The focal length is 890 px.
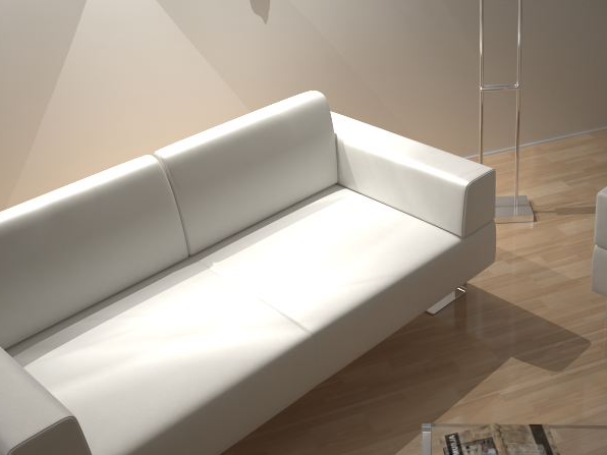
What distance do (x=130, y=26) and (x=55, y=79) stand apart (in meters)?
0.36

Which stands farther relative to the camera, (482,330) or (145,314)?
(482,330)

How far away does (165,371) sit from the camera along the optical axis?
2.56m

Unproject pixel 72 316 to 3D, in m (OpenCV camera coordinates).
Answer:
(-0.69, 0.26, 2.83)

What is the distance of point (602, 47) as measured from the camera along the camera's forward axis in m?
4.34

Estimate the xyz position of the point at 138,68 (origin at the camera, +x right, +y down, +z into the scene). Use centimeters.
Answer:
(-68, -66, 371)

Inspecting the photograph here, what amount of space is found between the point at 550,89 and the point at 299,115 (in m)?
1.69

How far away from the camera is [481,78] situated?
11.8 feet

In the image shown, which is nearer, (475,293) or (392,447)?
(392,447)

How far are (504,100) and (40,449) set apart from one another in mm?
2905

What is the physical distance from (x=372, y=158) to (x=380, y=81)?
909mm

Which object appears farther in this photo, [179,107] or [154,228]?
[179,107]

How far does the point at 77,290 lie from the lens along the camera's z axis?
110 inches

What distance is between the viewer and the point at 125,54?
12.0 feet

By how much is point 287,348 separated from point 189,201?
0.66m

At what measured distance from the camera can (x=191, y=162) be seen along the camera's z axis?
300 cm

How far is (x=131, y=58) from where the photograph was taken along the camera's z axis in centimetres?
368

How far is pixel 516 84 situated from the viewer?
3611 millimetres

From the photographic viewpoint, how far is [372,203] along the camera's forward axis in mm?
3288

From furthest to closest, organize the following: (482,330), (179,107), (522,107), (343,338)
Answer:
(522,107) → (179,107) → (482,330) → (343,338)

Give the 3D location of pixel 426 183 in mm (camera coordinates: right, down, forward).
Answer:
(427, -151, 3092)

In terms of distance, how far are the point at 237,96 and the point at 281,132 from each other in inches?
29.4

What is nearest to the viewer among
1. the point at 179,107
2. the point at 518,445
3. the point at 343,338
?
the point at 518,445
